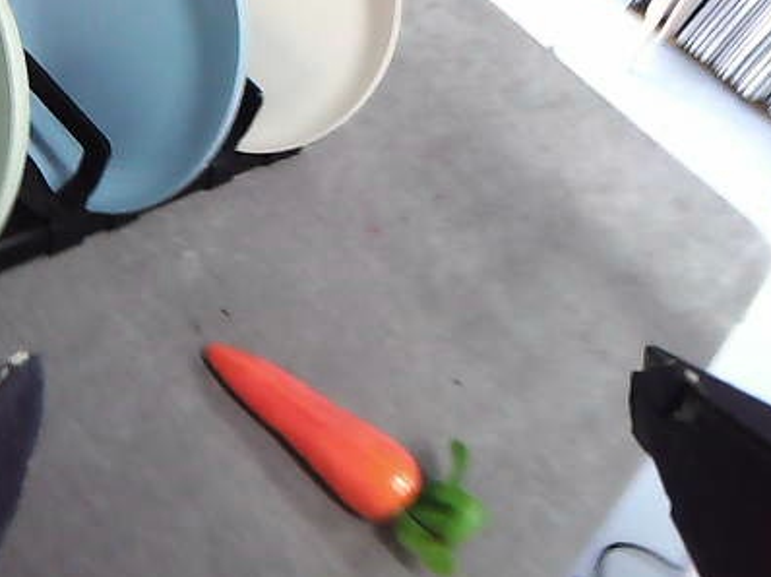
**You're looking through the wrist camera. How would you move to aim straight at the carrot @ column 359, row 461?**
right by 10 mm, down by 230 mm

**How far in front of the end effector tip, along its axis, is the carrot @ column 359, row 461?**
about 287 mm

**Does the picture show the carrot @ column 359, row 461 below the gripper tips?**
yes

